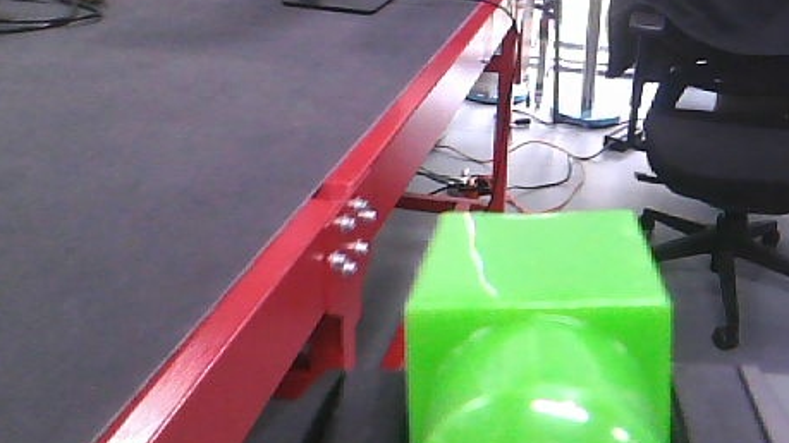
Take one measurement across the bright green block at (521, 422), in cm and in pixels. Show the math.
Physical size ≈ 2.8 cm
Edges: (409, 423), (668, 421)
Apparent size = √((668 - 409)² + (423 - 421)²) = 259 px
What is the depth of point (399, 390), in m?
0.105
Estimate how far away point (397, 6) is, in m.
1.599
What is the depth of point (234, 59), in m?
1.229
